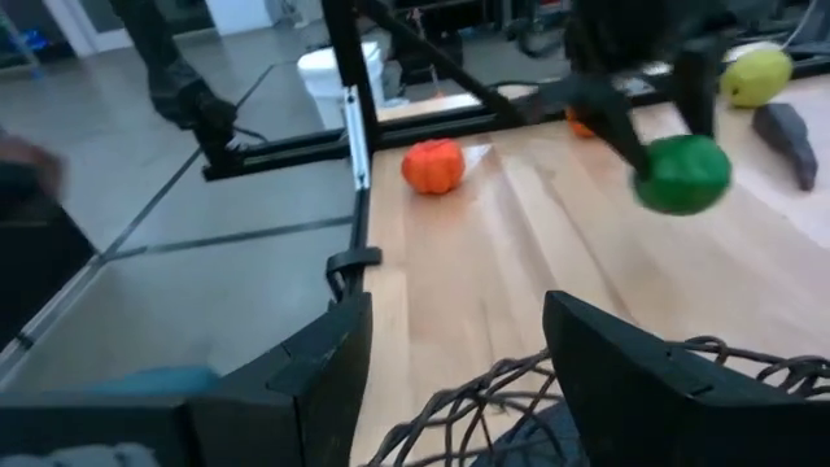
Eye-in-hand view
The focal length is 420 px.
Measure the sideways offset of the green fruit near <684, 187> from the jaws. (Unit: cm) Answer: 18.5 right
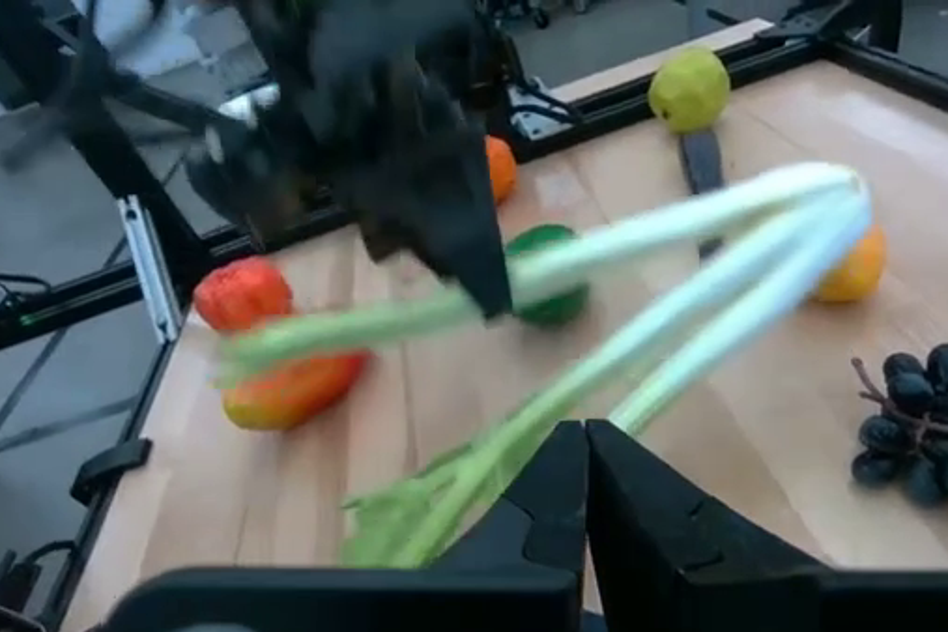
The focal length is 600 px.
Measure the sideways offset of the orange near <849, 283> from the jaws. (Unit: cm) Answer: 18.1 right
